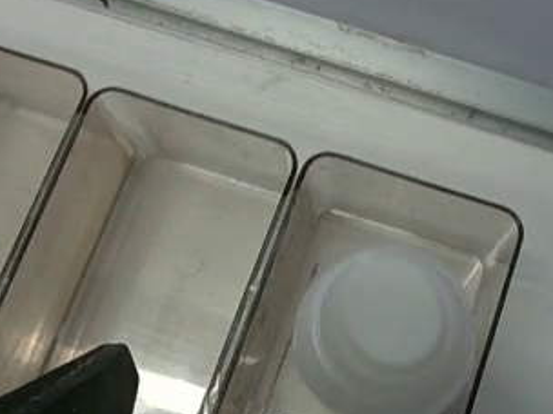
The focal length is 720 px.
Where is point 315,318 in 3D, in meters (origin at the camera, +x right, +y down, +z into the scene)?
(0.008, 0.023, 0.148)

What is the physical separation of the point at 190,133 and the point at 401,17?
0.388 ft

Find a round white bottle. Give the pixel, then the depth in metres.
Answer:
(384, 335), 0.133 metres

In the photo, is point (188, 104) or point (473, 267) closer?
point (473, 267)

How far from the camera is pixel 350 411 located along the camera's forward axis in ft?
0.481

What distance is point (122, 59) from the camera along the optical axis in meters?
0.336

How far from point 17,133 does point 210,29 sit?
0.099 meters

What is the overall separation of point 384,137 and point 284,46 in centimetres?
6.8

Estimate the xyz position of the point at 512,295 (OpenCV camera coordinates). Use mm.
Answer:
(97, 36, 286)

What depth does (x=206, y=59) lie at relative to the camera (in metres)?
0.333

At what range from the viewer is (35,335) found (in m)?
0.282

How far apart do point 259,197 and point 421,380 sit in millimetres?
178

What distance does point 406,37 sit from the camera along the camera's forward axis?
1.108ft

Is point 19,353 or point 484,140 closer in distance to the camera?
point 19,353

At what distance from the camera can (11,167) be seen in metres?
0.321

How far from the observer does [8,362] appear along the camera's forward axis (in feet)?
0.868

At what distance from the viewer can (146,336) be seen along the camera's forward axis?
11.56 inches
